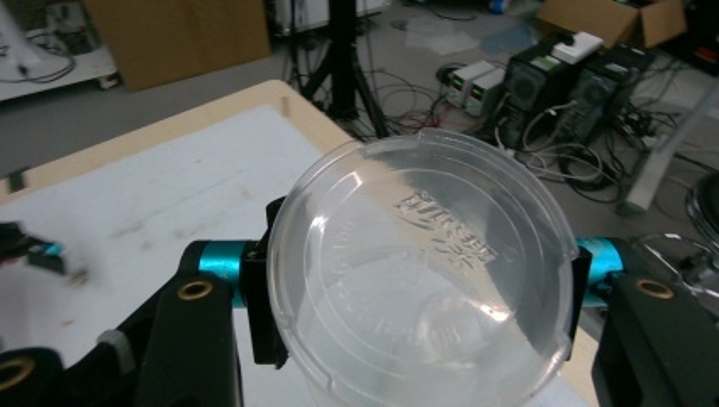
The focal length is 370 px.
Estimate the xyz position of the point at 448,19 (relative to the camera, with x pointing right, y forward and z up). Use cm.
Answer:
(57.8, 238.0, 119.0)

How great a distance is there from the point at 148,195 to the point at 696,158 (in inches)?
79.71

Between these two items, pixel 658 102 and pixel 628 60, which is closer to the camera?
pixel 628 60

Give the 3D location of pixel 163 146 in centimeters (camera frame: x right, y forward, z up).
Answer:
(-30.0, 56.2, 8.6)

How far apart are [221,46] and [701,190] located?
192.8 centimetres

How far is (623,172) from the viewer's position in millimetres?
1476

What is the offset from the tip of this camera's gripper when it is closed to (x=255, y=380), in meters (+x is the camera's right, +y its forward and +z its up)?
(-0.107, 0.233, -0.161)

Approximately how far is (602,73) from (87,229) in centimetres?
158.8

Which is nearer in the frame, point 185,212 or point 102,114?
point 185,212

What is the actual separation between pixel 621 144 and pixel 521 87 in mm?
592

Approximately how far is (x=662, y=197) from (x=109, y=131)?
7.410ft

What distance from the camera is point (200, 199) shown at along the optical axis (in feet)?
1.622

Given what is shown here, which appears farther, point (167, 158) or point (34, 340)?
point (167, 158)

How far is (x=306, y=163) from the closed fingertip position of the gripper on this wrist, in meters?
0.445

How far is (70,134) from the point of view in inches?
60.85

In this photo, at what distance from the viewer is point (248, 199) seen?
496 millimetres

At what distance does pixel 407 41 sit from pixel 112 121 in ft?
5.267

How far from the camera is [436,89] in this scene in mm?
1867

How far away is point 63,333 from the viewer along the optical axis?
0.373 m

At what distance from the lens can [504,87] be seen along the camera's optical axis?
146.1 cm

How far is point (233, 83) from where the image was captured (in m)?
1.824

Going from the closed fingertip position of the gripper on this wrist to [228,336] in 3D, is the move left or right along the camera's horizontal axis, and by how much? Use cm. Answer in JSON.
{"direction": "left", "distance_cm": 3.0}

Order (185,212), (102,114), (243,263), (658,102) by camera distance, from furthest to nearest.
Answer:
(658,102), (102,114), (185,212), (243,263)

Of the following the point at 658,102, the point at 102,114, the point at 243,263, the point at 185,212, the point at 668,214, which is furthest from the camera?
the point at 658,102

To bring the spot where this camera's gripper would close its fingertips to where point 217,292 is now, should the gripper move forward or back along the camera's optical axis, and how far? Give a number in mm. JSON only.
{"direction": "back", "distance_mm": 43}

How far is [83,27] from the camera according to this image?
174.1 centimetres

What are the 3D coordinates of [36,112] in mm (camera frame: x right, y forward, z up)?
(-1443, 1635, 403)
